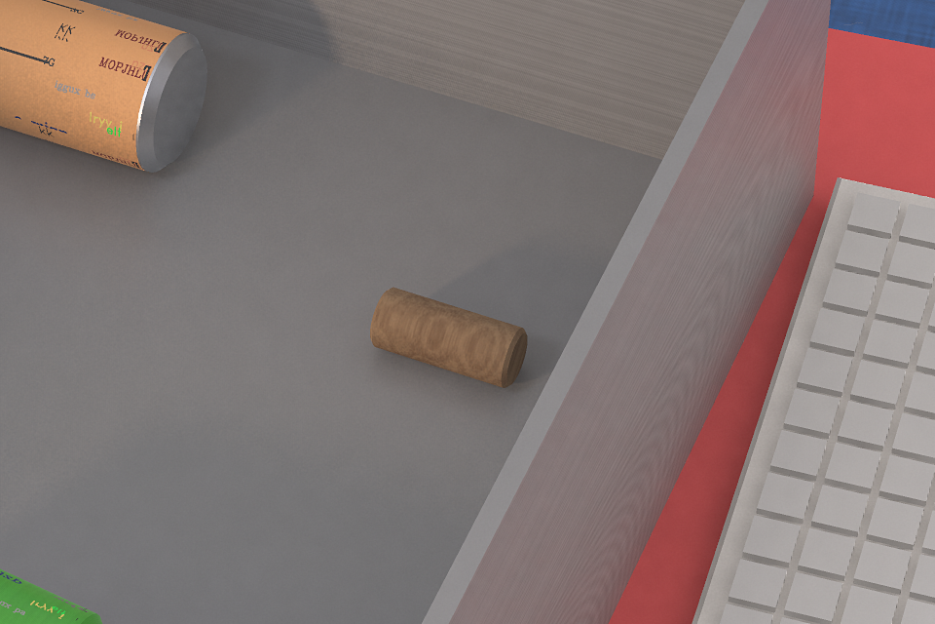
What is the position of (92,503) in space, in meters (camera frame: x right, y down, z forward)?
(-0.129, 0.066, 1.238)

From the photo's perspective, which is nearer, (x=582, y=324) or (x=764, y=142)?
(x=582, y=324)

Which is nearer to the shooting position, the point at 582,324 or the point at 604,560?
the point at 582,324

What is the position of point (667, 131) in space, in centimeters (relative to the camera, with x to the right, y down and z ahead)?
(7.4, -6.6, 132.4)

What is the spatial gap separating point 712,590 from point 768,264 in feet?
0.470

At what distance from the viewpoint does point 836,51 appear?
137.5 cm

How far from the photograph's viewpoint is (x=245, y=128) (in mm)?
1350

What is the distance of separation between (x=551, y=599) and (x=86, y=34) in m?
0.318

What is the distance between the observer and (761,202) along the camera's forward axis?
124.0 centimetres

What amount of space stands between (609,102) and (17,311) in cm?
23.0

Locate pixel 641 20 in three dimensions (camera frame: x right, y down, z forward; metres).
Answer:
(0.062, -0.104, 1.286)

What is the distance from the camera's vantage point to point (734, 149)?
117.3cm

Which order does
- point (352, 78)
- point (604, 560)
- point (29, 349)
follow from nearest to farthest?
point (604, 560) → point (29, 349) → point (352, 78)

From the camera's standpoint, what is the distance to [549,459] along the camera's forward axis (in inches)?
41.60

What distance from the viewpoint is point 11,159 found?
1.341 meters

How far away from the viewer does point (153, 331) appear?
4.223 feet

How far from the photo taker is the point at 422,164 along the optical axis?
1337mm

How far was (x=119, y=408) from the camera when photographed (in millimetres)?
1265

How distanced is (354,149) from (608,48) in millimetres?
107

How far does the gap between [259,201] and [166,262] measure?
1.74 inches

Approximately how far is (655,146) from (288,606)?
24.0 centimetres

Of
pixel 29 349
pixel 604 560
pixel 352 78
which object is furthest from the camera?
pixel 352 78
